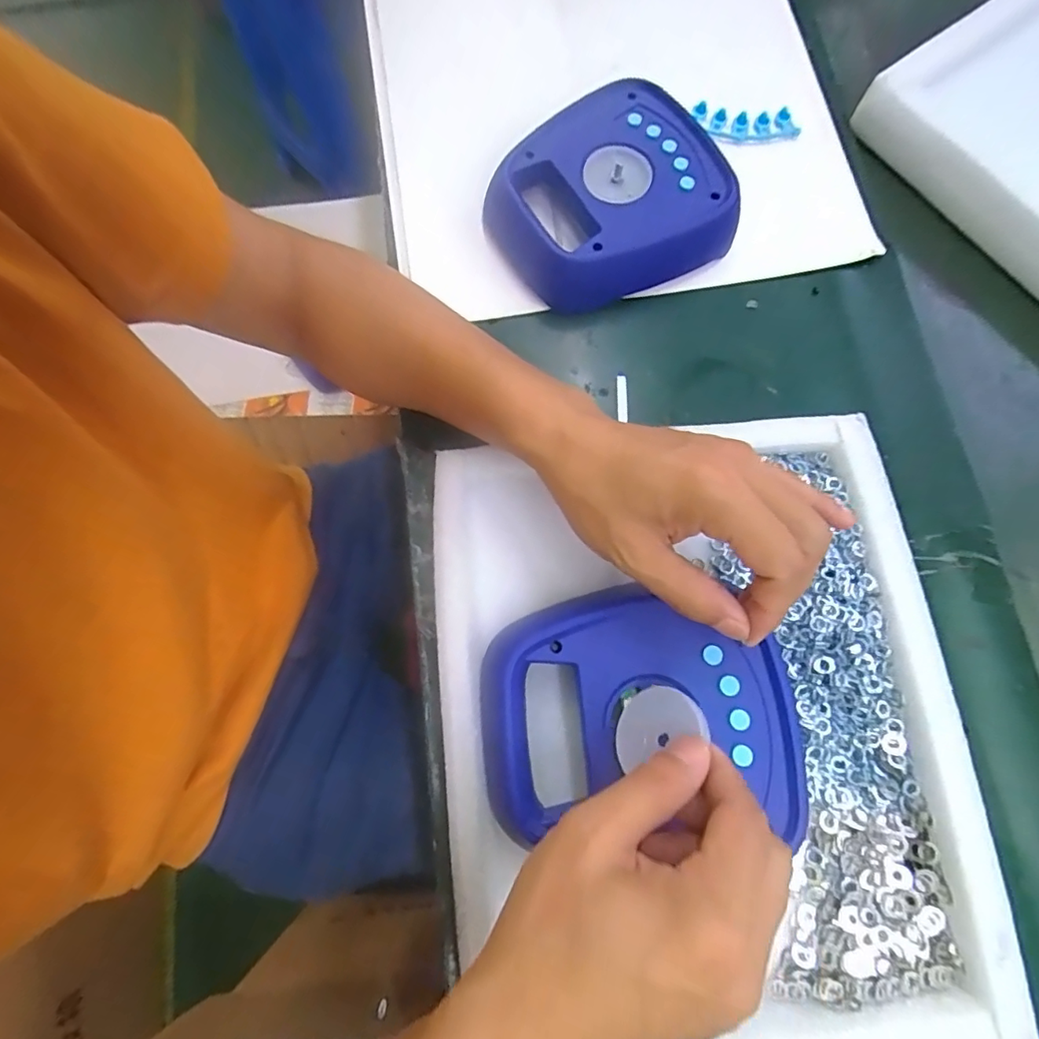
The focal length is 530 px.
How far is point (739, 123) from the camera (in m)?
0.459
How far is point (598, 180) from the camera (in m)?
0.401
